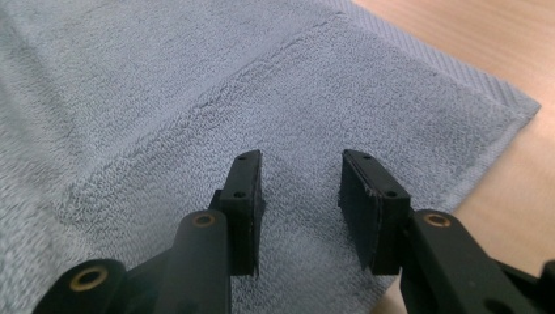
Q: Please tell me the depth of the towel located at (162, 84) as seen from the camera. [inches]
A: 6.3 inches
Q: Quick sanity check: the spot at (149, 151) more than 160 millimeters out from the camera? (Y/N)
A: N
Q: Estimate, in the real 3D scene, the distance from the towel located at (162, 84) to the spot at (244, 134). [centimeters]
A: 6.5 centimeters
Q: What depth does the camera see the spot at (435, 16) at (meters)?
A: 0.169 meters
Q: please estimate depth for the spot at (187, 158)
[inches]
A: 4.8 inches
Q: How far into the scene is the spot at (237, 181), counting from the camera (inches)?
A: 3.2 inches
